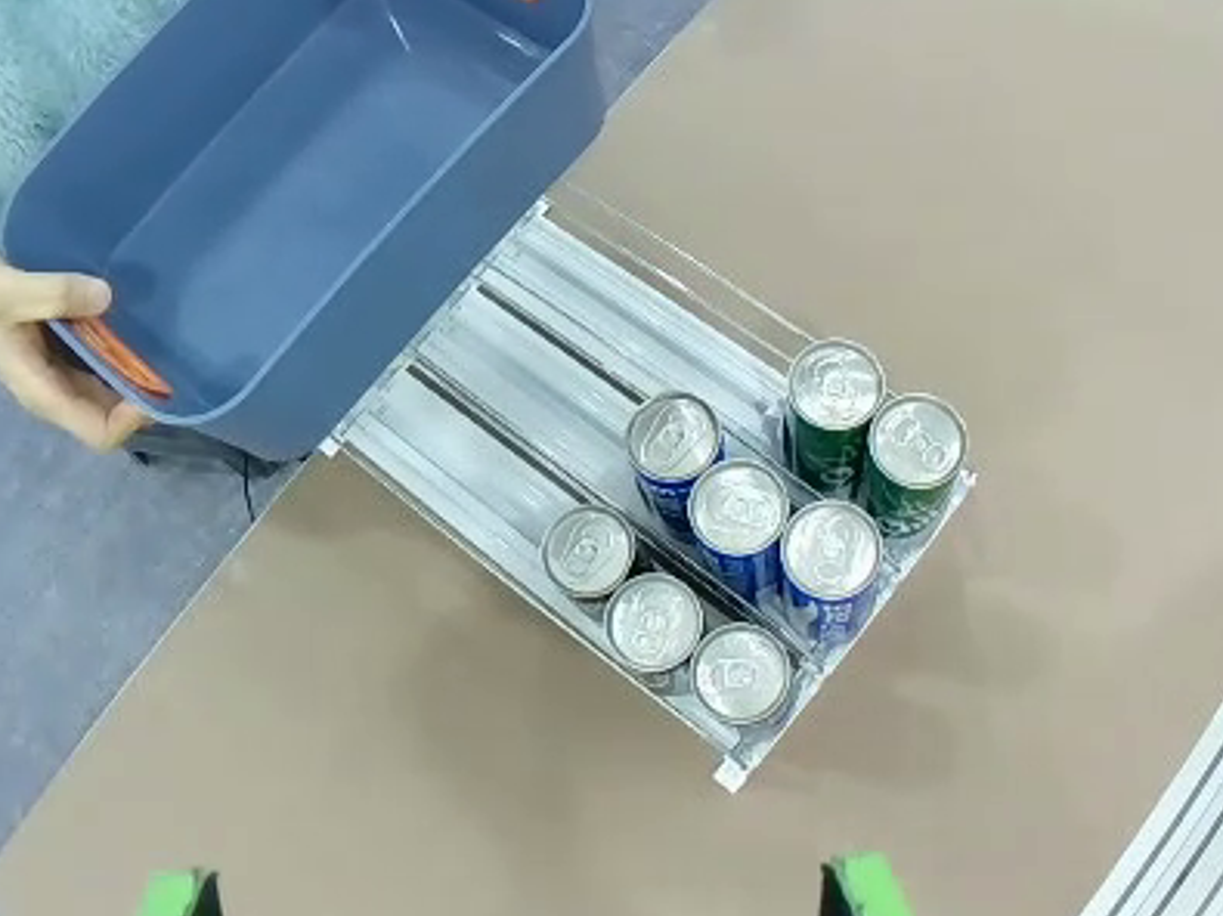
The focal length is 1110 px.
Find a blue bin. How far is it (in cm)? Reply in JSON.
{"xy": [366, 97], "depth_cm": 61.3}
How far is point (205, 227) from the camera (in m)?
0.61
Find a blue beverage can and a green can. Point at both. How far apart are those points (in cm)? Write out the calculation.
Blue beverage can: pixel (738, 499), depth ≈ 56.1 cm
Green can: pixel (834, 375), depth ≈ 56.8 cm
Gap in the image plane ≈ 8.5 cm
Depth gap = 56.8 − 56.1 = 0.7 cm
Distance = √(gap in the image plane² + depth gap²) = √(8.5² + 0.7²) = 8.5 cm
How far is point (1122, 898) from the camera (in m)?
0.70
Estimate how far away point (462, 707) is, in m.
0.71
